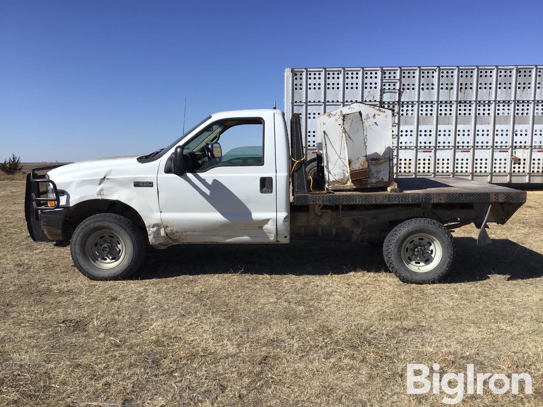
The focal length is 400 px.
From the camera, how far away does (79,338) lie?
11.7 ft

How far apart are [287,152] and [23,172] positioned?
2574 cm

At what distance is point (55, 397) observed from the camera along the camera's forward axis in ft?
8.88

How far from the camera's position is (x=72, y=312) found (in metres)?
4.14

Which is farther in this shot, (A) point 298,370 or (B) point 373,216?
(B) point 373,216

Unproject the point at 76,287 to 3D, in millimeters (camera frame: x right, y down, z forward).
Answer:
(-2392, 1028, 4879)

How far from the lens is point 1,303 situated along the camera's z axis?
4367 millimetres

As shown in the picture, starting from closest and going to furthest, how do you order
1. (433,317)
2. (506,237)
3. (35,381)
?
(35,381)
(433,317)
(506,237)

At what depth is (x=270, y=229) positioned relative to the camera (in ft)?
16.2

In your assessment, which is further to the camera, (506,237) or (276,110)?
(506,237)

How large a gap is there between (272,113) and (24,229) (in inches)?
248

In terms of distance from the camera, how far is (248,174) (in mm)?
4840

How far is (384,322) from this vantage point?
384 cm

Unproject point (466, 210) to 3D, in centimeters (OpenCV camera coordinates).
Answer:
(254, 9, 521)

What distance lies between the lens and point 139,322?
3881 millimetres

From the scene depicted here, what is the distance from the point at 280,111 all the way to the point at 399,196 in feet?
5.97

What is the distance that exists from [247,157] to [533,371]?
11.5 ft

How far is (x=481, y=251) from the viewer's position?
6438mm

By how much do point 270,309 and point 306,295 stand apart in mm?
588

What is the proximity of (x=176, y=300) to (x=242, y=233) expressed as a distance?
1.13 m

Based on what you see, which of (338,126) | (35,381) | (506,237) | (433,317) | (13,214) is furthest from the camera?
(13,214)

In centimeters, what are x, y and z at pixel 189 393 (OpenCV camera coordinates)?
(-57, 131, 276)

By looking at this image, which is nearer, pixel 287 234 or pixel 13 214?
pixel 287 234
